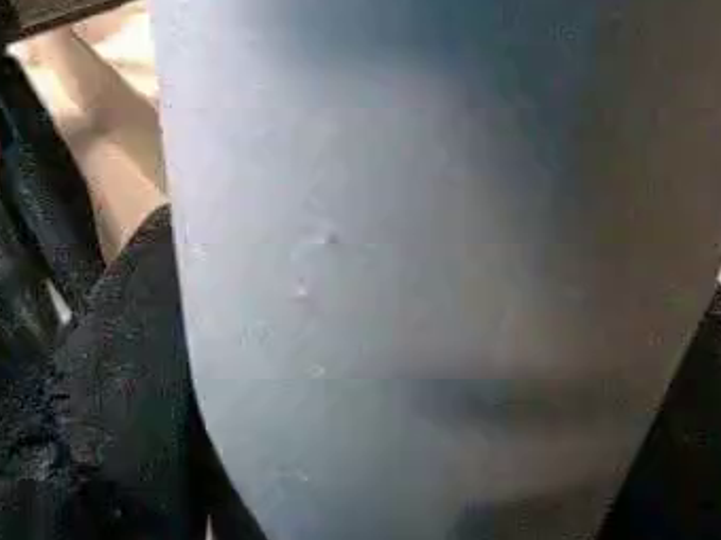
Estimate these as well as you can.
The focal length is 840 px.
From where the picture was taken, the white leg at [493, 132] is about 4.6 cm away.
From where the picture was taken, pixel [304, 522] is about 7.2 cm away.
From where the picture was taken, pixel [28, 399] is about 7.1 cm away.
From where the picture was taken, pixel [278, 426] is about 6.6 cm away.
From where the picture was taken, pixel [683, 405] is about 7.5 cm away.
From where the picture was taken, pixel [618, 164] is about 4.9 cm away.
